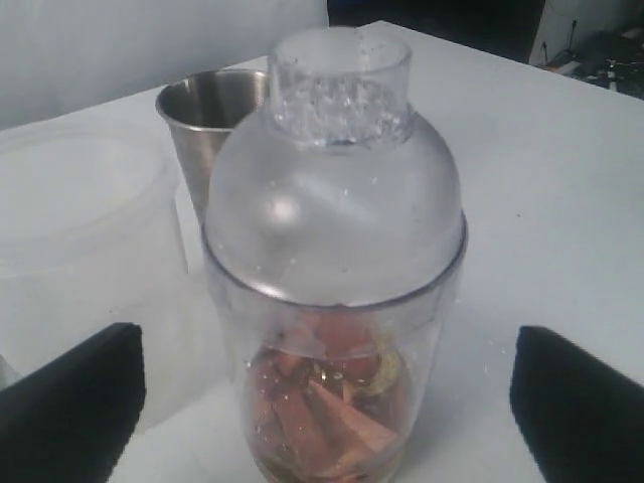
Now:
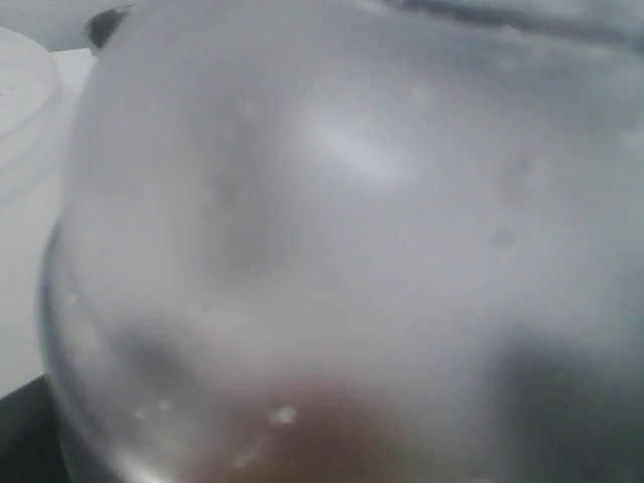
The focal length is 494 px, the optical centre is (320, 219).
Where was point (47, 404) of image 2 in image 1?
on the gripper
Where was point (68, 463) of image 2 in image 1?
on the gripper
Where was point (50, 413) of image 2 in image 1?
on the gripper
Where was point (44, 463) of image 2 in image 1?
on the gripper
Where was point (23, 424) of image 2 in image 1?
on the gripper
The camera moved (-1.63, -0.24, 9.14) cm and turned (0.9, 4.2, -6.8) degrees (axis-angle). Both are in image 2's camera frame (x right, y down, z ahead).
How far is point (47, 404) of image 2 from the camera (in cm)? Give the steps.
Same point in image 1: it moves with the camera, so can't triangulate
Estimated depth ≈ 8.2 cm
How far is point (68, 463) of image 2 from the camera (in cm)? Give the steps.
Same point in image 1: it moves with the camera, so can't triangulate
Estimated depth ≈ 8.6 cm
